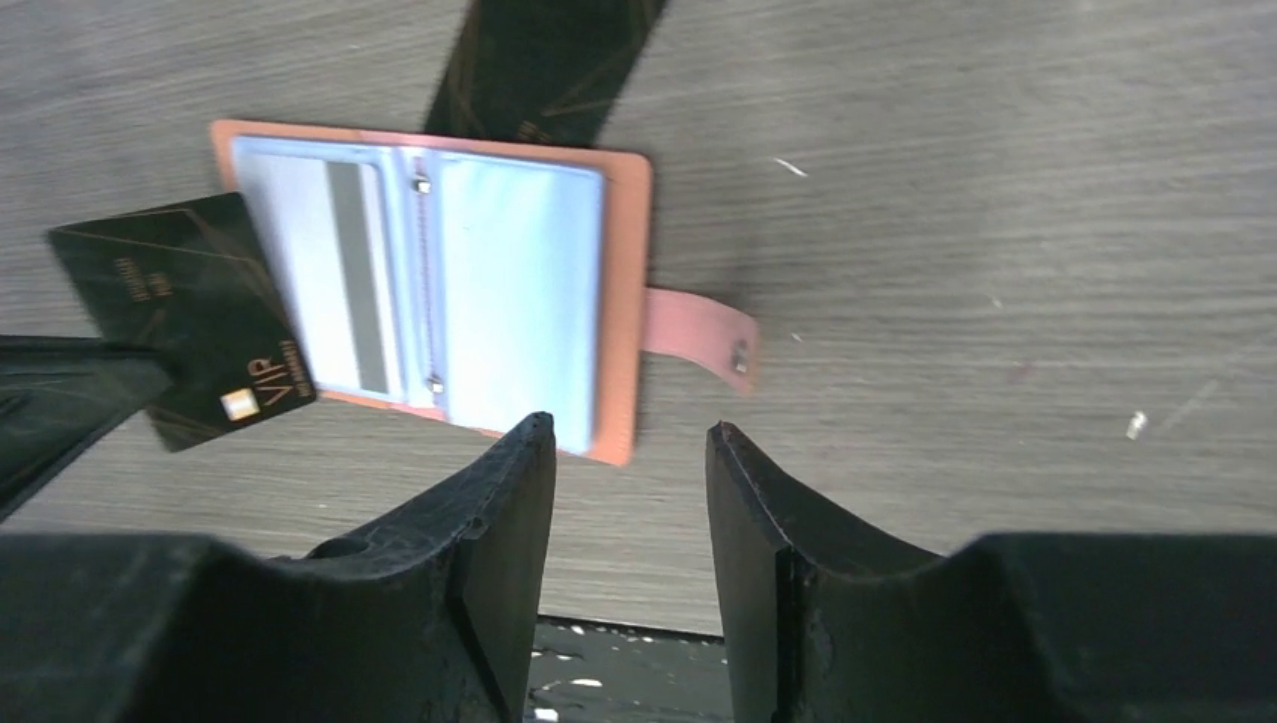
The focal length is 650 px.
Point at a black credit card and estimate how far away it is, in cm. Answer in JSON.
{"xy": [166, 264], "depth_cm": 21.2}
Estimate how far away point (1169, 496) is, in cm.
19.0
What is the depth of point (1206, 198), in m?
0.161
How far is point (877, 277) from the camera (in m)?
0.190
